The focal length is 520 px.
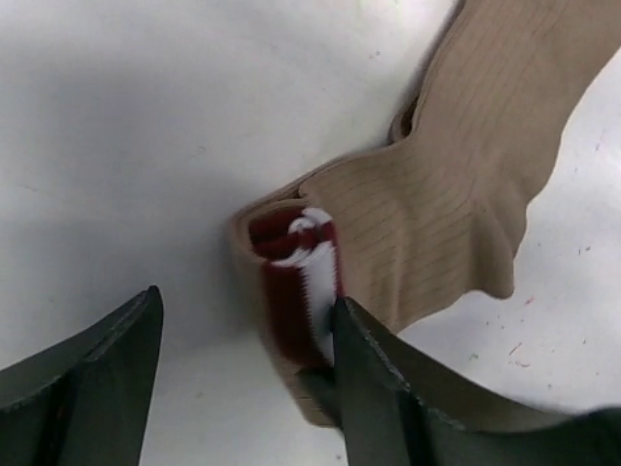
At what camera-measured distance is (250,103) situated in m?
0.144

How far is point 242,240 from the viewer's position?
0.147 metres

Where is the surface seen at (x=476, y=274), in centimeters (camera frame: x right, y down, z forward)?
(6.6, 1.7, 21.1)

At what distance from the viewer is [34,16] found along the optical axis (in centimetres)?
11.0

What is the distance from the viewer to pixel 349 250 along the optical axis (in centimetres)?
17.6

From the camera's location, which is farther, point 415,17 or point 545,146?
point 545,146

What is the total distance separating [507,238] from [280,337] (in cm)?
10.8

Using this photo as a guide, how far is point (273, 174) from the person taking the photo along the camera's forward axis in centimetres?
15.6

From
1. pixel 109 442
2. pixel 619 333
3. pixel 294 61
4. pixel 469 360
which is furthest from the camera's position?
pixel 619 333

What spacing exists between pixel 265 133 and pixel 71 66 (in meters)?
0.055

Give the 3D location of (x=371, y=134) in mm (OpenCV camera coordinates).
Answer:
(19, -32, 170)

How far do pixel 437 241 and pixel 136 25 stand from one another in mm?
126

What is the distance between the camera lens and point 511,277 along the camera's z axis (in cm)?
21.7

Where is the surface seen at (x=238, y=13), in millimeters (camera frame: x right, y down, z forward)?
(-19, -57, 133)

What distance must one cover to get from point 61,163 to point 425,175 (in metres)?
0.115

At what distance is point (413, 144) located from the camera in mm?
171

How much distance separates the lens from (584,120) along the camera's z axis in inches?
8.79

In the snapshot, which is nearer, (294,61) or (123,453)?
(123,453)

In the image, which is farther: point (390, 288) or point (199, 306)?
point (390, 288)

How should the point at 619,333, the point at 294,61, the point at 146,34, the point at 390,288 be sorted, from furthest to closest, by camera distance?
the point at 619,333
the point at 390,288
the point at 294,61
the point at 146,34

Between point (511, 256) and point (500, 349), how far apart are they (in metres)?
0.067

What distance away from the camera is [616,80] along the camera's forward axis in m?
0.224

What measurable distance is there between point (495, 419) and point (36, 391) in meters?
0.064
